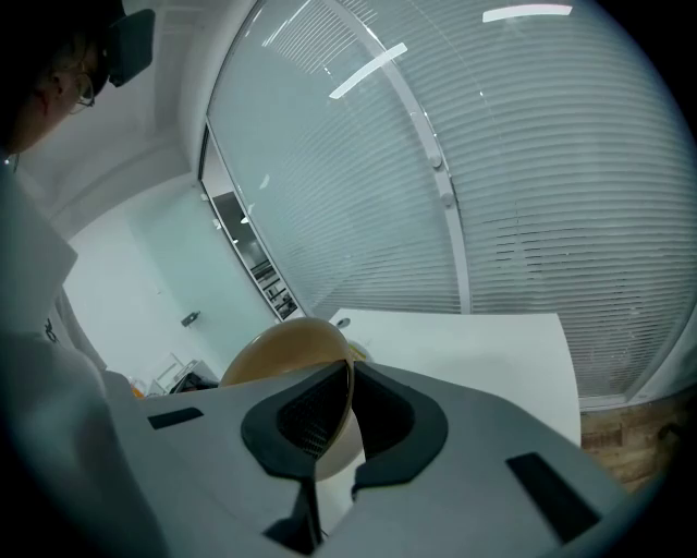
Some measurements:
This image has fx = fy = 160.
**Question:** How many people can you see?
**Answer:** One

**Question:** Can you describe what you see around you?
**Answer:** My gripper's jaws are holding the rim of a brownish bowl near a white table. Behind the table are large glass panels with horizontal blinds, and part of a person wearing glasses is visible at the upper left. A patch of wood-look floor shows at the lower right.

**Question:** Which sits closer to the camera, the brown bowl at (286, 348) or the spot at (253, 250), in this frame?
**Answer:** the brown bowl at (286, 348)

**Question:** How far is the spot at (249, 204) from me, looking through this camera?
**Answer:** 916 mm

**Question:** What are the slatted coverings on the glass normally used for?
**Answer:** Blocking light and giving privacy

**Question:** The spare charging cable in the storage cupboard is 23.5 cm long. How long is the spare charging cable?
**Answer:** The spare charging cable is 23.5 cm long.

**Question:** does the camera sit more than 2000 mm from the spot at (254, 225)
Write 1 for yes and 0 for no.
**Answer:** 0

